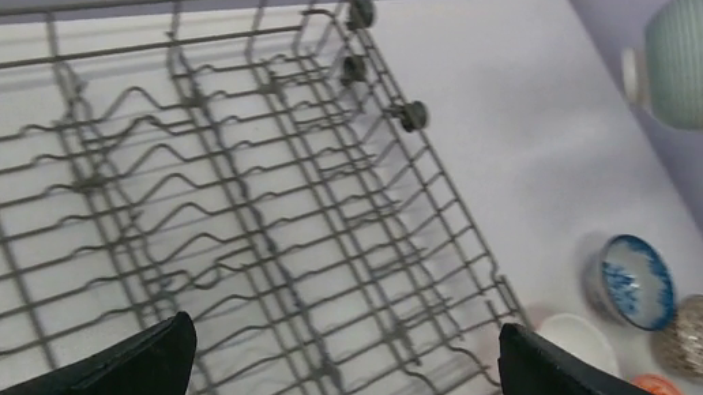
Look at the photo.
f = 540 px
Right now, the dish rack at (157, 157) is 40.8 centimeters from the gripper tips.
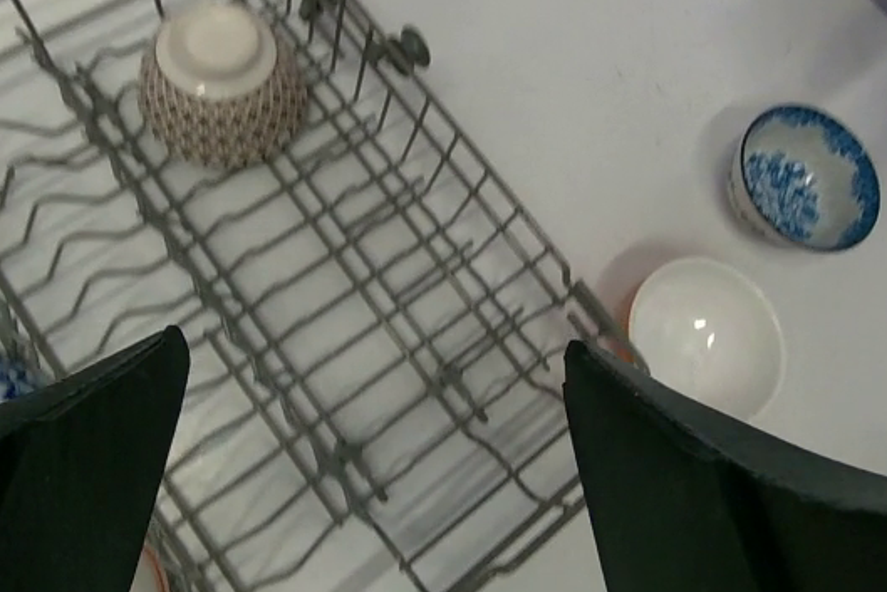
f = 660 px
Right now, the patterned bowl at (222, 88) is 30.9 centimeters from the gripper tips.
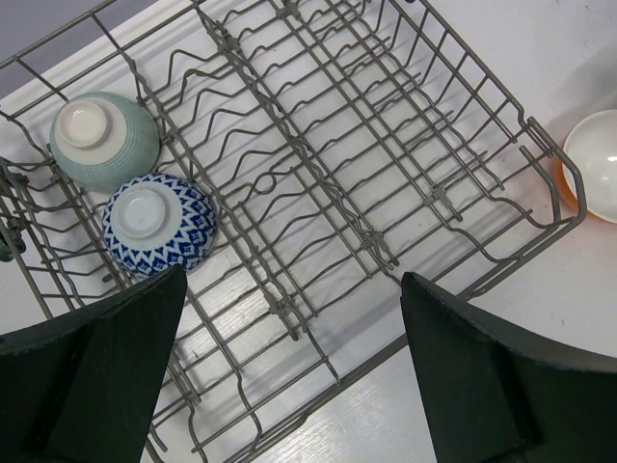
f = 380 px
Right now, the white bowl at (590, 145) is 43.3 centimeters from the gripper tips.
